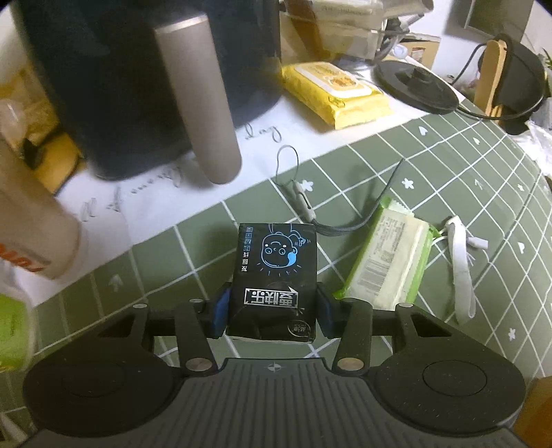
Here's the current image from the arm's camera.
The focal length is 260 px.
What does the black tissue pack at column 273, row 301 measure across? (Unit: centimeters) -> about 4.5 cm
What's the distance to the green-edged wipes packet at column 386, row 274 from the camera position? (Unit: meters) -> about 0.166 m
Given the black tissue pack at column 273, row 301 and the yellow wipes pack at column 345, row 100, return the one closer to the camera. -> the black tissue pack
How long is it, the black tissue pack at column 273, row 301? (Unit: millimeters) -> about 67 mm
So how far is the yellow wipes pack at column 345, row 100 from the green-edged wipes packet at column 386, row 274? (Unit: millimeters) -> about 186 mm
